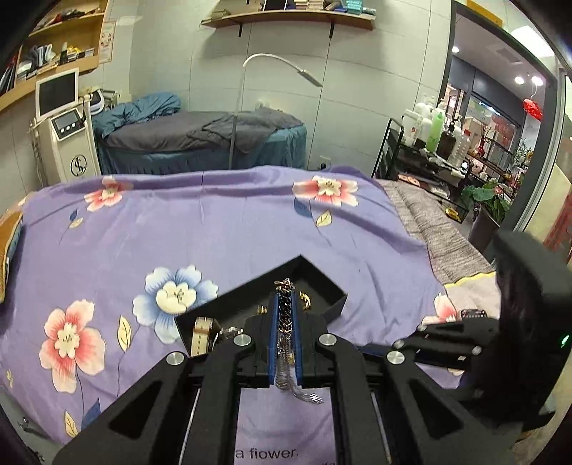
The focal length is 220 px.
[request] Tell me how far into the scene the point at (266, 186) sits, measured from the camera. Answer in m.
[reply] 0.500 metres.
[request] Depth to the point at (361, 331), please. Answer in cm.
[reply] 25.8 centimetres.
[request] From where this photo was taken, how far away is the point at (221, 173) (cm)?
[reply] 52.3 centimetres.
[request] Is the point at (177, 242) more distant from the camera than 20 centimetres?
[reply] Yes.
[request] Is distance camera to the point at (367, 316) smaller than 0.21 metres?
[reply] No.
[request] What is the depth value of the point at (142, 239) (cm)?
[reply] 37.0 centimetres.
